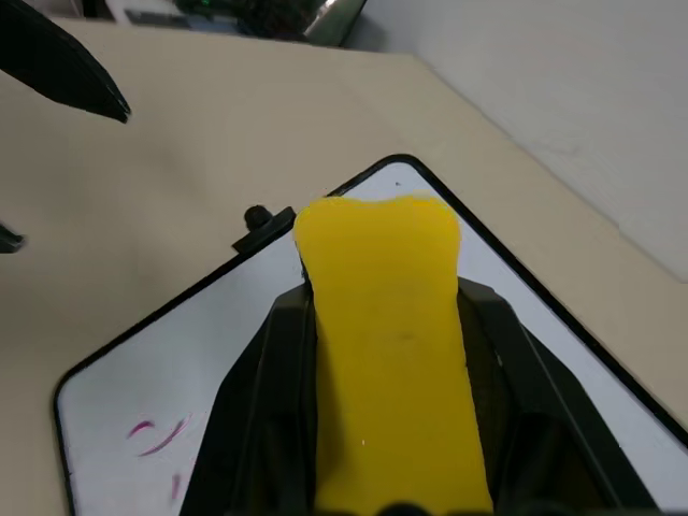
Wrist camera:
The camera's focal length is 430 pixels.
1. Does the camera see point [359, 34] from a shorter distance than point [303, 348]? Reply YES or NO.
NO
2. I need to know which is nearer the camera, point [97, 497] or point [397, 284].
Point [397, 284].
3. Determine the distance from point [343, 409] to point [444, 438]. In centimeters, please. A rough figure will do.
2cm or so.
4. In three-dimensional space, how far apart are point [303, 348] and point [97, 497] in centimeters? A rough figure will do.
It comes to 14cm.
5. Tell me how far into the scene point [237, 404] sits, measured from the camera. In centimeters, please. A rough figure will do.
About 7cm.
6. distance from camera to point [444, 438] in centimeters? A rough figure will do.
Approximately 8cm.
7. How far does point [343, 409] lie from the point of view of this shot in centimeters? A rough figure will do.
About 8cm from the camera.
